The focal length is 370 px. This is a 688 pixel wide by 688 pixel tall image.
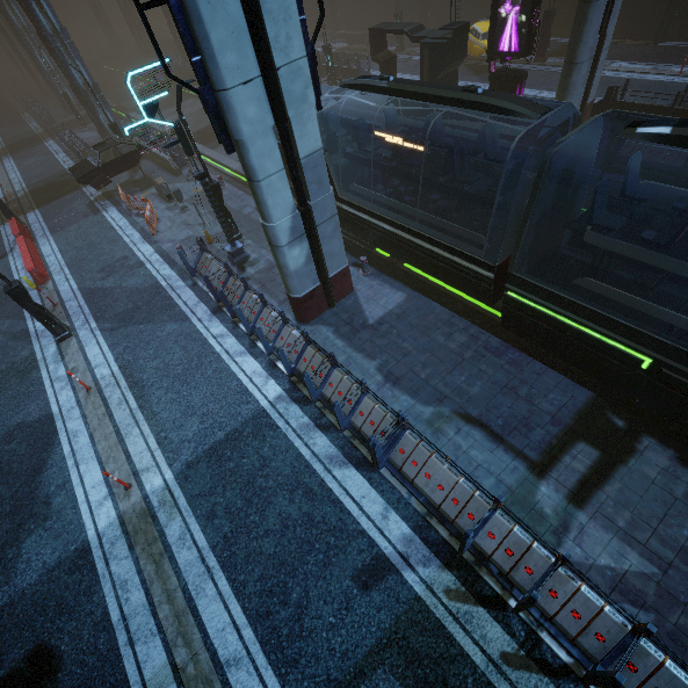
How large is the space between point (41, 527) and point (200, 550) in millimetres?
4458

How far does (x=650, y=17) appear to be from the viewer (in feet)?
72.9

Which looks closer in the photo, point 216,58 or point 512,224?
point 216,58

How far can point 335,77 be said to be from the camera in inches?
1069

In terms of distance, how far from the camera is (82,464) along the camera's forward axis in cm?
1002

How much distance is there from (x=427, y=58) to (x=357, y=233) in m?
12.5

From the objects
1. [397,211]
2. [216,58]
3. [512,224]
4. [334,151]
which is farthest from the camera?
[334,151]

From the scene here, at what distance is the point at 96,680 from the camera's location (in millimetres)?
6868

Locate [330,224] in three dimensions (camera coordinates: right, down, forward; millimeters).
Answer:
(-402, -3351, 10455)

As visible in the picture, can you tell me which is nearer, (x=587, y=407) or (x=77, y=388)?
(x=587, y=407)

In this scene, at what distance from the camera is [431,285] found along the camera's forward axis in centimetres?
1366

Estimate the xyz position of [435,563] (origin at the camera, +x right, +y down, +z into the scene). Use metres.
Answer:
(1.78, 4.28, 7.22)

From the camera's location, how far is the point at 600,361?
8549 millimetres

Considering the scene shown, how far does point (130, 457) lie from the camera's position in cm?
995

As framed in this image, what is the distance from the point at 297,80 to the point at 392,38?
34.0m

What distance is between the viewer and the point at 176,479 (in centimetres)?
927

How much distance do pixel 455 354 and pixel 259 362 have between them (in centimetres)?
578

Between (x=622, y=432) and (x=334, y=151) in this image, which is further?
(x=334, y=151)

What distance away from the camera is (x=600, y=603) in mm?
5888

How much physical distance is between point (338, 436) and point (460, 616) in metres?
4.31

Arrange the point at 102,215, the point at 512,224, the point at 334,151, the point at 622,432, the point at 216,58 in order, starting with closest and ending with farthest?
the point at 216,58
the point at 622,432
the point at 512,224
the point at 334,151
the point at 102,215

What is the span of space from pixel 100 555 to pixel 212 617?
3.25 meters

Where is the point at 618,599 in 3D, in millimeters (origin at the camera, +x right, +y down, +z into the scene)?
(4744, 4412, 6452)
